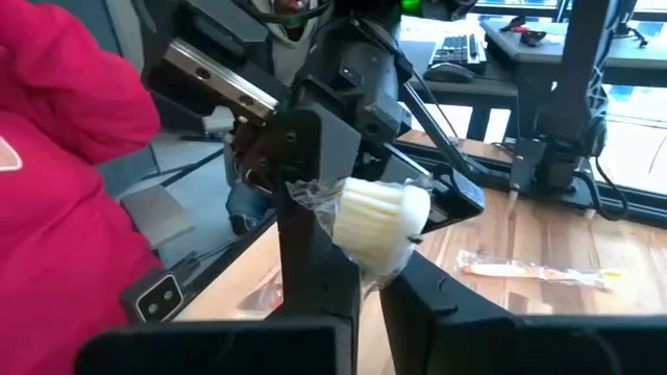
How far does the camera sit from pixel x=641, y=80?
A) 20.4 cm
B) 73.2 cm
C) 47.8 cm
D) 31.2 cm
B
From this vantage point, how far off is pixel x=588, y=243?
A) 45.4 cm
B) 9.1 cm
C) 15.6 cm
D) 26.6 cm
A
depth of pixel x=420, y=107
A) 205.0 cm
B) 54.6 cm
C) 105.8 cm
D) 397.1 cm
B
